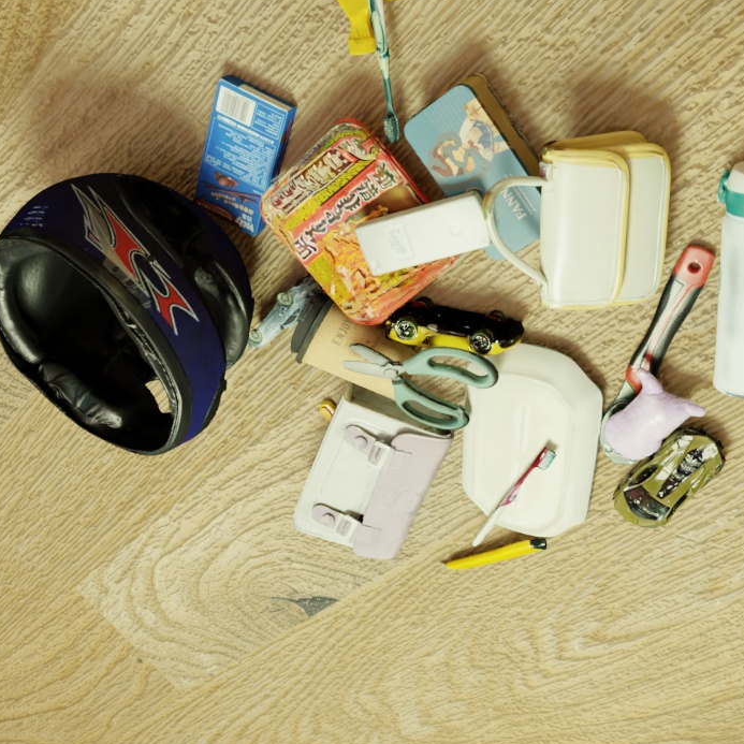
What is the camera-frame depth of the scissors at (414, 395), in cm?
108.5
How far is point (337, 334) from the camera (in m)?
1.081
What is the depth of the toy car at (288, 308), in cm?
115.4
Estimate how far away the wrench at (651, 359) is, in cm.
104.5
